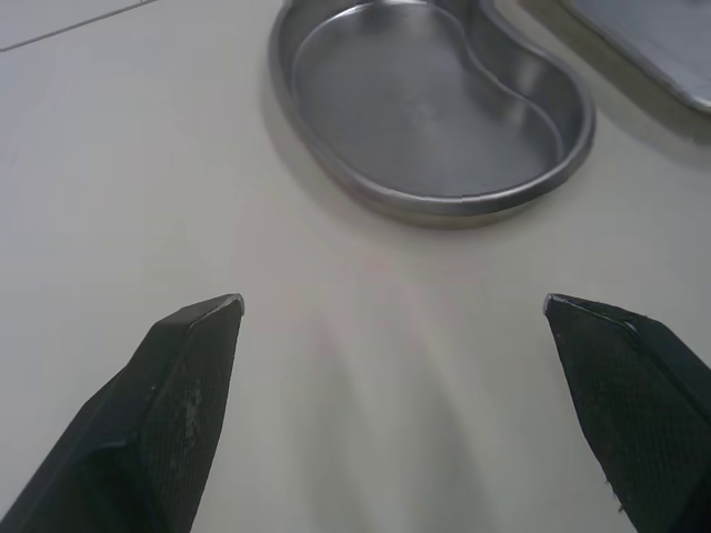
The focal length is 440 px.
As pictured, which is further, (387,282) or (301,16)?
(301,16)

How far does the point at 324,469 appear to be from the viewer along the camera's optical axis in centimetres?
13.6

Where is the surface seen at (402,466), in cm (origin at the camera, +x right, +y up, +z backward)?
(1.4, -6.2, -13.5)

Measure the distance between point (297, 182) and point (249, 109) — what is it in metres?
0.057

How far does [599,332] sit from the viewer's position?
0.081 m

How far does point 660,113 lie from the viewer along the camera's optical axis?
19.3 cm

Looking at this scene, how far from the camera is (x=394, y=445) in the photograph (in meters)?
0.138

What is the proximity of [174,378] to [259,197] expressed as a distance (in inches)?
5.31

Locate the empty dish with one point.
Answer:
(432, 112)

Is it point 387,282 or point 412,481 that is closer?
point 412,481

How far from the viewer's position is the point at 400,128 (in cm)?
20.3

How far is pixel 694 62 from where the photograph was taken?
0.207 metres

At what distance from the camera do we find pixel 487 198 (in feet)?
0.499

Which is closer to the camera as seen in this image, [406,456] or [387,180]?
[406,456]

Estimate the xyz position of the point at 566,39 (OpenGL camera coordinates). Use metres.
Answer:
(0.107, 0.117, -0.221)

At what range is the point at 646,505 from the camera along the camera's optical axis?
0.067 meters

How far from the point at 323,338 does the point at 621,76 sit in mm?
182
